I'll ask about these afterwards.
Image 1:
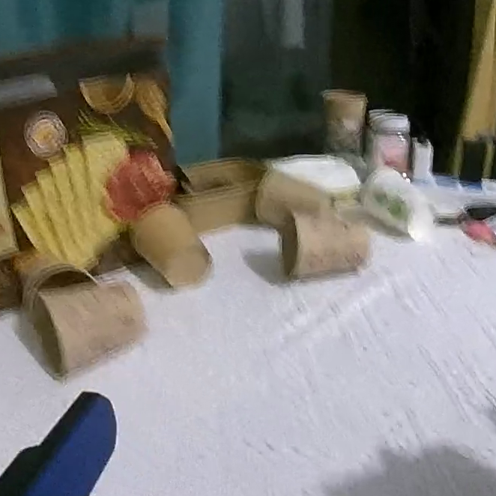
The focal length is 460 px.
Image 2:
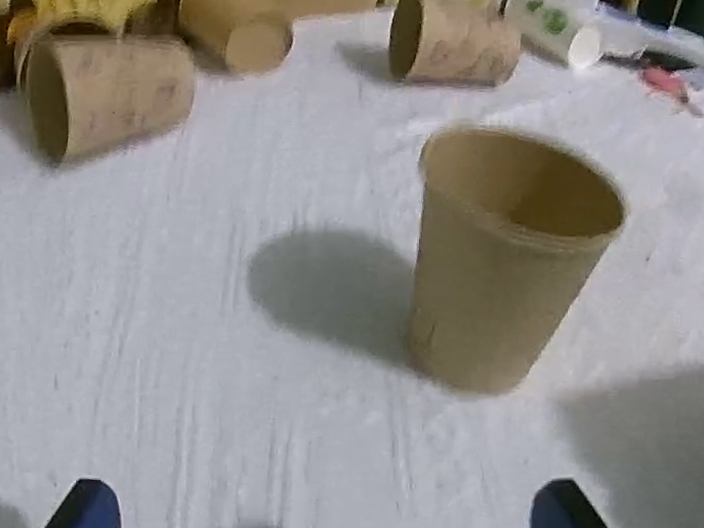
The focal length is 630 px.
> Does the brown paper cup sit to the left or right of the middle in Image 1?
left
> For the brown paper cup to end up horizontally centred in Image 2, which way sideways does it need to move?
left
